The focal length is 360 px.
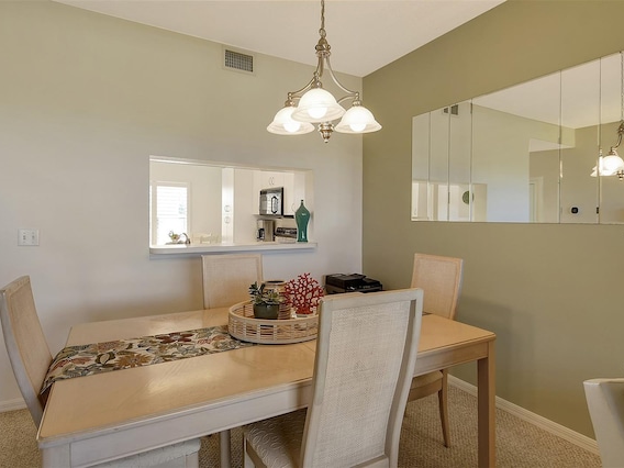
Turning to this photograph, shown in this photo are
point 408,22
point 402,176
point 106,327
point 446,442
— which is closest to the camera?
point 106,327

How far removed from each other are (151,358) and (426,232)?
2.28 m

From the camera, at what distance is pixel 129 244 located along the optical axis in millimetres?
2639

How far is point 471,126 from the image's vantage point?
2582 mm

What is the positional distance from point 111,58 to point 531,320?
3334mm

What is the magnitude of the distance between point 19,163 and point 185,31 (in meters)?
1.49

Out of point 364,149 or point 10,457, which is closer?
point 10,457

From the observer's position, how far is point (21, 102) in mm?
2318

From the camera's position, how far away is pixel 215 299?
221 cm

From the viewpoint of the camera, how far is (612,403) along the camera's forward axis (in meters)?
0.80

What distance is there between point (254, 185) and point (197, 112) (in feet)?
8.75

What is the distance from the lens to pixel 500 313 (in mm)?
2428

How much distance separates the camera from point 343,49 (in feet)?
9.89

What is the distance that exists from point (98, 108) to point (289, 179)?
243 cm

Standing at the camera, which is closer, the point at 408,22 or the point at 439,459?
the point at 439,459

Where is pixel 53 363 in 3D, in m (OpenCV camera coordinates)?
(-0.97, 0.48, 1.34)

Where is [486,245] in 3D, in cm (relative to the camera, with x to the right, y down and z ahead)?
(121, 8, 250)

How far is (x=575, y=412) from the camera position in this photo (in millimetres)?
2039

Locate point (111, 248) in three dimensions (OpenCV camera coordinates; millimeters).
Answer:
(-1443, 107, 2584)

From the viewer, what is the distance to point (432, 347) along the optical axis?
146 cm

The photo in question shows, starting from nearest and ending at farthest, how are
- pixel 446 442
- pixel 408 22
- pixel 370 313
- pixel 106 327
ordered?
pixel 370 313, pixel 106 327, pixel 446 442, pixel 408 22

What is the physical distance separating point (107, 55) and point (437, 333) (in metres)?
2.80
